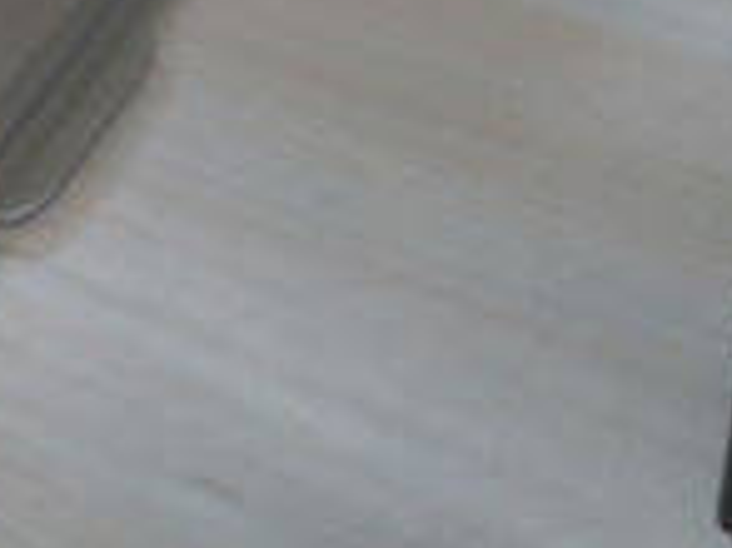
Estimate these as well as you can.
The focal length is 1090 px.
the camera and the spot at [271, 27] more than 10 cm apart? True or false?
True
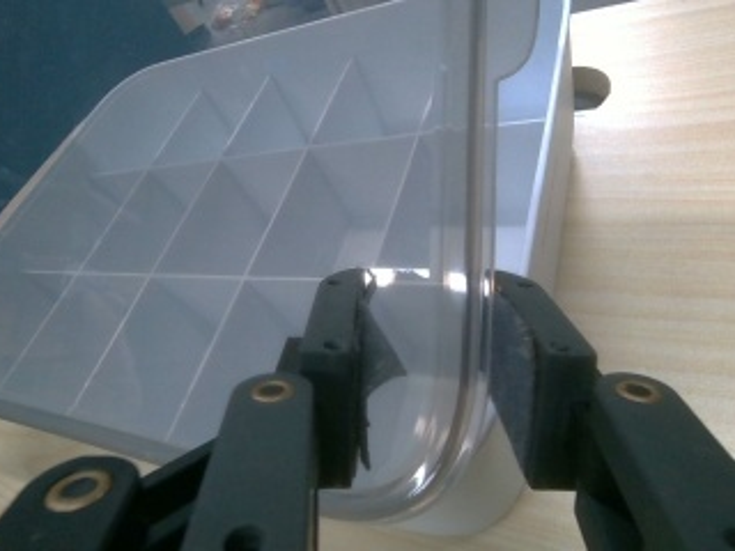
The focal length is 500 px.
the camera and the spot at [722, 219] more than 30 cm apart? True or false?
False
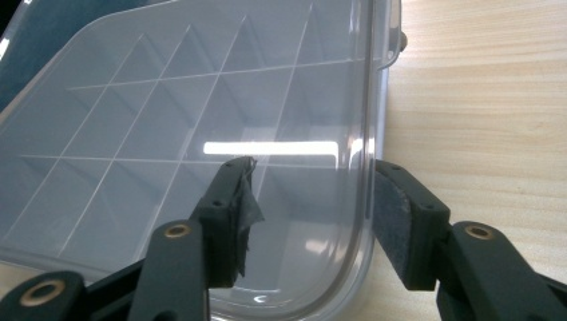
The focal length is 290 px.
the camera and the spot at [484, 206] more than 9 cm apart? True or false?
True
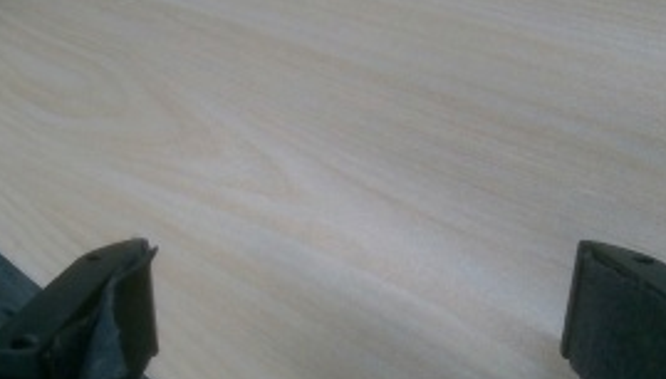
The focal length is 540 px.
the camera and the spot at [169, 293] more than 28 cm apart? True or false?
False
